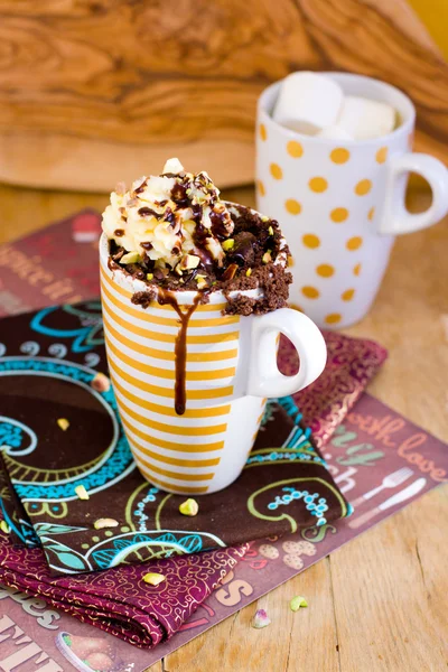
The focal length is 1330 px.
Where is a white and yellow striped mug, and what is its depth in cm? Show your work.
Position in the image: (207, 381)
Opposite edges: (100, 258), (254, 435)
Apparent size = sqrt((254 - 100)^2 + (435 - 258)^2) = 235 px
Actual size: about 10.1 cm
Depth = focal length * actual size / apparent size = 1330 * 10.1 / 235 = 57.2 cm
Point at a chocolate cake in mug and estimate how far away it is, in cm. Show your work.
Position in the image: (196, 325)
Opposite edges: (176, 159), (210, 491)
Apparent size = sqrt((210 - 176)^2 + (491 - 159)^2) = 334 px
Actual size: about 14.1 cm
Depth = focal length * actual size / apparent size = 1330 * 14.1 / 334 = 56.1 cm
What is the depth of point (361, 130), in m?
0.72
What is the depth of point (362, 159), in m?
0.69
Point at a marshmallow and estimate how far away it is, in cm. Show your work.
Position in the image: (308, 102)
Opposite edges: (273, 112), (342, 93)
Apparent size = sqrt((342 - 273)^2 + (112 - 93)^2) = 72 px
Actual size: about 3.8 cm
Depth = focal length * actual size / apparent size = 1330 * 3.8 / 72 = 70.2 cm
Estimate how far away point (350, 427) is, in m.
0.67
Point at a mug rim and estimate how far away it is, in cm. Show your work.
Position in the image: (177, 292)
Opposite edges: (103, 268), (285, 268)
Apparent size = 285 - 103 = 182 px
Actual size: about 7.5 cm
Depth = focal length * actual size / apparent size = 1330 * 7.5 / 182 = 54.8 cm
